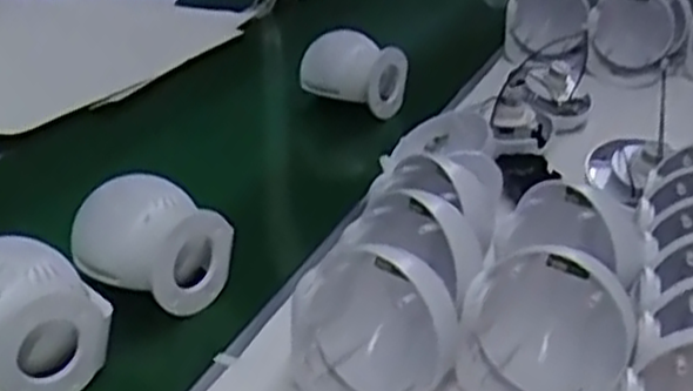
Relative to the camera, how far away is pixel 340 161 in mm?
1181

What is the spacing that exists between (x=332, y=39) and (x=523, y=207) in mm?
474

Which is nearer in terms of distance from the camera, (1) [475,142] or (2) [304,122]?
(1) [475,142]

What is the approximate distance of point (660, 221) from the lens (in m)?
0.697

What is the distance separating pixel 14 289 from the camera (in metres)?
0.601

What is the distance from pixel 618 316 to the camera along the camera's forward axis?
23.27 inches

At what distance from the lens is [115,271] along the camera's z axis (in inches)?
27.95

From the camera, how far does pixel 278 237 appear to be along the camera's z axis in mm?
1625

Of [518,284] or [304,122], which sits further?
[304,122]

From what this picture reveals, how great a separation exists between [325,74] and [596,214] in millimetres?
508

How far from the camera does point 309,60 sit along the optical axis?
110.2cm

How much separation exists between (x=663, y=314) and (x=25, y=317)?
410 mm

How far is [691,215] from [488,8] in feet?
4.156

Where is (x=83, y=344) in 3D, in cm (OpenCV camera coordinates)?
(-18.6, 10.5, 62.7)

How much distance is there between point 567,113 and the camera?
3.504 ft

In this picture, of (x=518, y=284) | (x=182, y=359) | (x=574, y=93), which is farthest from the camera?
(x=574, y=93)

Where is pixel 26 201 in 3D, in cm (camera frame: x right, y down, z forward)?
(-36.8, 0.7, 101.8)

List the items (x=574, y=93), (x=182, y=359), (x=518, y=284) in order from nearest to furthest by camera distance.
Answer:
(x=518, y=284) → (x=182, y=359) → (x=574, y=93)

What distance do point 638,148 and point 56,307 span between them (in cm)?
55.5

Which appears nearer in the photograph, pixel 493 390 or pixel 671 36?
pixel 493 390

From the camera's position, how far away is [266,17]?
1497mm

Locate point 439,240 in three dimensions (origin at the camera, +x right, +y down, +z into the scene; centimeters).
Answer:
(6.6, 3.1, 62.9)

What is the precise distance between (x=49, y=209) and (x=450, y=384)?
58.0 centimetres
